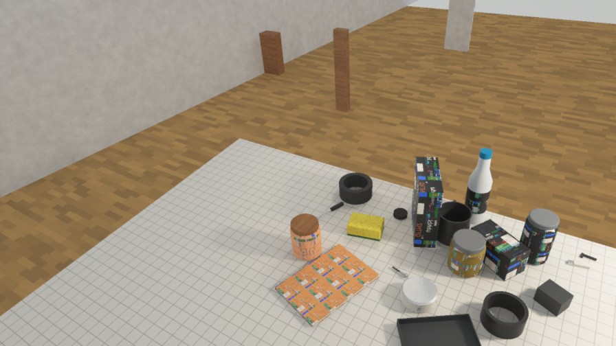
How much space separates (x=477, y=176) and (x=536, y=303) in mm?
339

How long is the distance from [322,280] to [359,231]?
18.9 cm

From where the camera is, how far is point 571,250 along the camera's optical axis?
3.697ft

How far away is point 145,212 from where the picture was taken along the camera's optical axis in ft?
4.54

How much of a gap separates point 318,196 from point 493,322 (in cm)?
63.3

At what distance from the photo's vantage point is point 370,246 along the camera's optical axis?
1.19 metres

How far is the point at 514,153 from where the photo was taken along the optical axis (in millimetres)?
2696

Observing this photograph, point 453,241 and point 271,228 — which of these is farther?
point 271,228

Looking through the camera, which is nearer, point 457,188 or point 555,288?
point 555,288

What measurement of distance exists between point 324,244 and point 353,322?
260 mm

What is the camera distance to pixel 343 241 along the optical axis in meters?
1.21

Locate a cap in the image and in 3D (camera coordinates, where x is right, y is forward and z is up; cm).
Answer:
(400,213), at (27.2, 127.2, -12.0)

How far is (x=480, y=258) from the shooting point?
3.409ft

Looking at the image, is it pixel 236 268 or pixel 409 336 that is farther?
pixel 236 268

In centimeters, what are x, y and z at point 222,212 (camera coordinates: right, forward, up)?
(-26.8, 135.5, -12.4)

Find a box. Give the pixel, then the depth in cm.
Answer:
(502, 250), 104.2 cm

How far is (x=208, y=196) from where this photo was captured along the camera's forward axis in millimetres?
1426

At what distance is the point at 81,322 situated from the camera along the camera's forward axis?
1.06 metres

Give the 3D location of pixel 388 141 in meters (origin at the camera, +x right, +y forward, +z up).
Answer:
(0.543, 2.910, 0.210)
